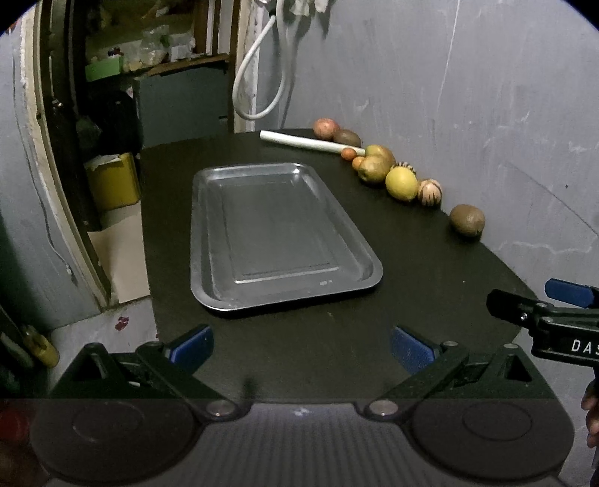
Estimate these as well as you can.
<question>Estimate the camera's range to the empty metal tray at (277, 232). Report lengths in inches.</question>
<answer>Approximately 14.2 inches</answer>
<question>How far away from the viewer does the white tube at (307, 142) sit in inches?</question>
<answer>Approximately 22.8 inches</answer>
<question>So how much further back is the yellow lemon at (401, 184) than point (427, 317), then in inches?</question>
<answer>Approximately 6.1 inches</answer>
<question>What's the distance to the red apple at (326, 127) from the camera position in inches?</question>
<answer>Approximately 24.6 inches</answer>
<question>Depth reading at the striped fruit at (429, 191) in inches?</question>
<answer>Approximately 17.2 inches</answer>
